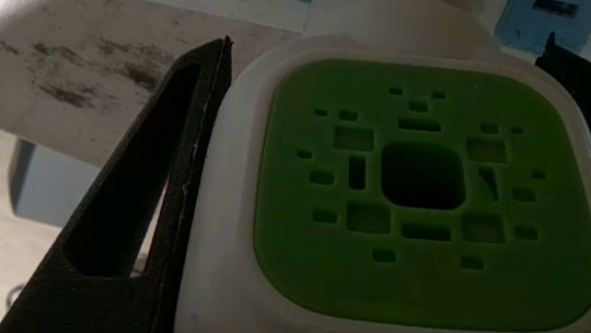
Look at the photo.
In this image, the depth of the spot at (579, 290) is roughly 0.080 m.
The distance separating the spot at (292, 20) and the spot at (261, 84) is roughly 0.048 m.
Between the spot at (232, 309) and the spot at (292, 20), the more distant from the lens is the spot at (292, 20).
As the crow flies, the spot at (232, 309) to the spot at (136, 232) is 0.025 m.
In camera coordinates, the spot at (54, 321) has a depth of 0.083 m.
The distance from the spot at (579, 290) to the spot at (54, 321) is 0.059 m.
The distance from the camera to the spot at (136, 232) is 0.098 m.
